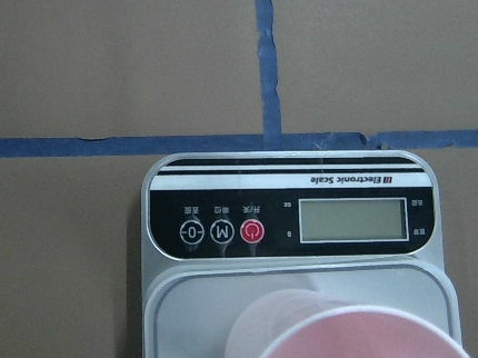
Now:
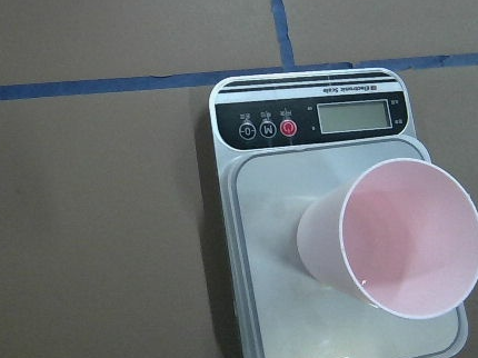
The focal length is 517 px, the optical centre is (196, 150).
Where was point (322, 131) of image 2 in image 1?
[302, 239]
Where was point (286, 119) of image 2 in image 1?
[250, 218]
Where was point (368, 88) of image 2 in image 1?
[379, 180]
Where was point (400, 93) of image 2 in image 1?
[428, 190]
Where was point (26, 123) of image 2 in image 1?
out of view
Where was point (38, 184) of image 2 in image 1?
out of view
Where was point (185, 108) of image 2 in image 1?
[118, 185]
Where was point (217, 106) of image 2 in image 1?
[153, 193]
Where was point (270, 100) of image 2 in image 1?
[231, 190]
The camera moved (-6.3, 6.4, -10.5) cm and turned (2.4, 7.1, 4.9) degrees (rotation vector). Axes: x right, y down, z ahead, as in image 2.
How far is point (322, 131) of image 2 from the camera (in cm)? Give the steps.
In image 1: (302, 239)
Lens distortion: small
Without the rotation = (302, 239) rotated by (-2.4, -7.1, -4.9) degrees = (245, 253)
Disparity in y = 253 - 131 = 122 px
Pixels from centre = 253 - 150 = 103 px
Depth = (focal length * move down - pixels from centre * move ahead) / disparity = (517 * 6.4 - 103 * (-10.5)) / 122 = (3308.8 - (-1081.5)) / 122 = 4390.3 / 122 = 36.0 cm
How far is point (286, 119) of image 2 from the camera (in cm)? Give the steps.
In image 1: (250, 218)
Lens distortion: small
Without the rotation = (250, 218) rotated by (-2.4, -7.1, -4.9) degrees = (192, 238)
Disparity in y = 238 - 119 = 119 px
Pixels from centre = 238 - 150 = 88 px
Depth = (focal length * move down - pixels from centre * move ahead) / disparity = (517 * 6.4 - 88 * (-10.5)) / 119 = (3308.8 - (-924)) / 119 = 4232.8 / 119 = 35.6 cm
